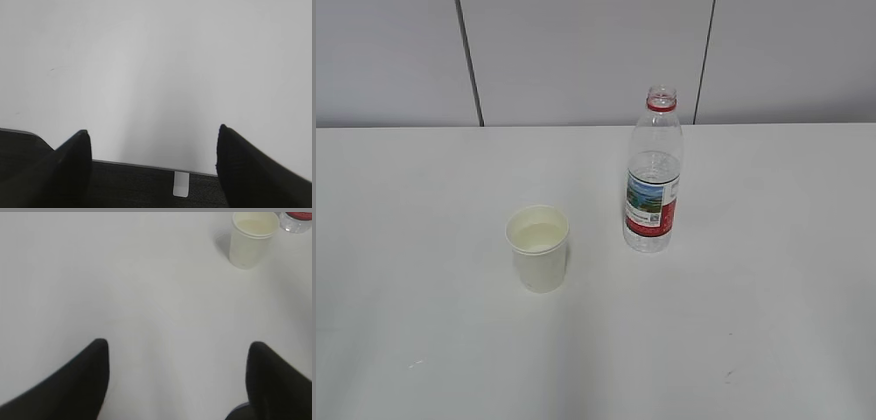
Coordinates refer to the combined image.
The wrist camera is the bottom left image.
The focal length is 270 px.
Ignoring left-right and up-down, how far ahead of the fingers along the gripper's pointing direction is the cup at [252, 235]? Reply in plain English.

The axial distance from the jaws to the cup at [252, 235] is 0.295 m.

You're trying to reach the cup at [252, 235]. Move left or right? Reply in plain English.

Relative to the gripper, the cup at [252, 235] is on the right.

